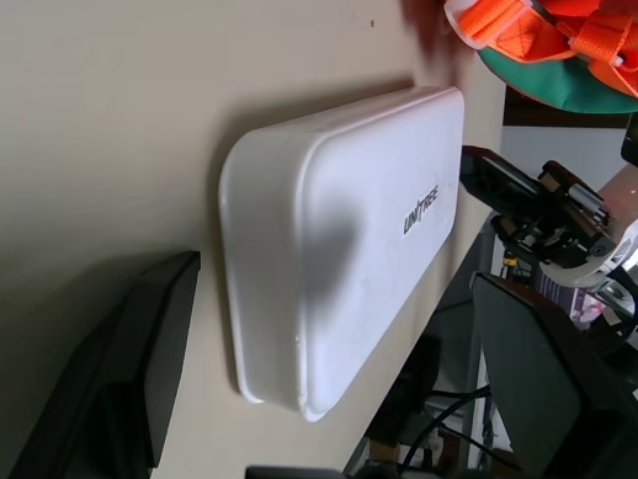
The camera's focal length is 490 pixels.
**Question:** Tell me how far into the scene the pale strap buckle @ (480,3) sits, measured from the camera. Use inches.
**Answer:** 8.6 in

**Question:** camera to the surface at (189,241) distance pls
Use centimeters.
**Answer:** 13.2 cm

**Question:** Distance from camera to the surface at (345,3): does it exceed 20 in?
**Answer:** Nope

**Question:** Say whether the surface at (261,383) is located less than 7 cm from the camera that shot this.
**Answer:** Nope

